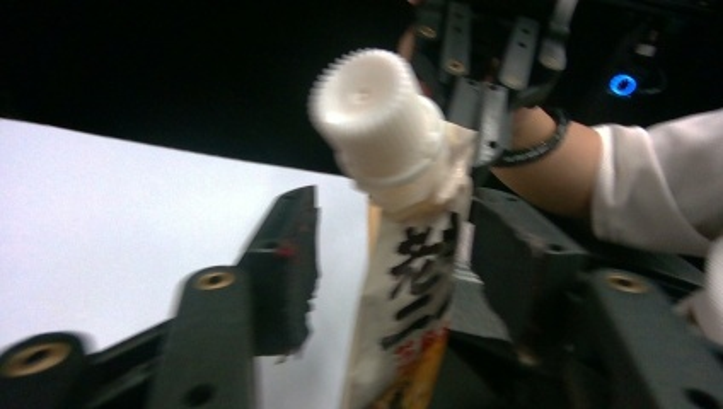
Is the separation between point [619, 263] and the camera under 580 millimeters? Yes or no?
Yes.
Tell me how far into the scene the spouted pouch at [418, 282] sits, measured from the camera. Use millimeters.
102
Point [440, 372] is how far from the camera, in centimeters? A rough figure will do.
33
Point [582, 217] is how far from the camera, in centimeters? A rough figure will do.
43
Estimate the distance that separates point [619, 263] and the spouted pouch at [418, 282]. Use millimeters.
396
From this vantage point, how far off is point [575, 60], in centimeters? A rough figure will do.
104
